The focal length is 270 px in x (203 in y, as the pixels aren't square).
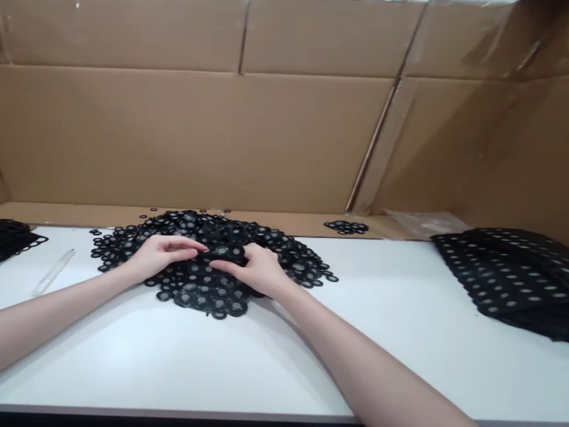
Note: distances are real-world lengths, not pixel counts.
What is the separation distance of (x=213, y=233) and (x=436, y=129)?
0.645 metres

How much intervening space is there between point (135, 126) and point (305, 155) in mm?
437

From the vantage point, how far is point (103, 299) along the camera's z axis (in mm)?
299

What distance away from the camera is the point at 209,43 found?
54.7cm

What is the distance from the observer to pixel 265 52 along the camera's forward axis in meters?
0.597

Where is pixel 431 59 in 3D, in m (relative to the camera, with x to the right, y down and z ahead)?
(0.292, -0.433, 0.705)

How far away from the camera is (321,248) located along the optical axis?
0.618 metres

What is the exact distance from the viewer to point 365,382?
274 mm

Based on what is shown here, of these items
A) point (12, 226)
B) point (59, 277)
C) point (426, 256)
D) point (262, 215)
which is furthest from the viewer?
point (262, 215)

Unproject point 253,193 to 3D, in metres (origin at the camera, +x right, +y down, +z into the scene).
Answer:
(-0.083, -0.073, 0.760)

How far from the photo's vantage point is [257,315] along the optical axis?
1.211 ft

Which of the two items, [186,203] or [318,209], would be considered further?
[318,209]

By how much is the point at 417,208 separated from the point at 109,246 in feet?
2.706

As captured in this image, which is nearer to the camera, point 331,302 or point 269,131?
point 331,302

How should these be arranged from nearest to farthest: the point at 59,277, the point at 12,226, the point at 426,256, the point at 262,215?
1. the point at 59,277
2. the point at 12,226
3. the point at 426,256
4. the point at 262,215

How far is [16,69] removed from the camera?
42.8 cm

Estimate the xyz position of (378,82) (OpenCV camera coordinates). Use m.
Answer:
(0.197, -0.389, 0.711)

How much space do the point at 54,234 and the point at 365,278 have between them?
594 millimetres

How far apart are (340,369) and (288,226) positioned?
44.5cm

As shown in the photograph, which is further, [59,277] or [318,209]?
[318,209]

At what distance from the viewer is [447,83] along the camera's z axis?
0.741 metres

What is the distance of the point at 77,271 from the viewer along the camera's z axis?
14.02 inches

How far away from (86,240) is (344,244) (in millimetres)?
533
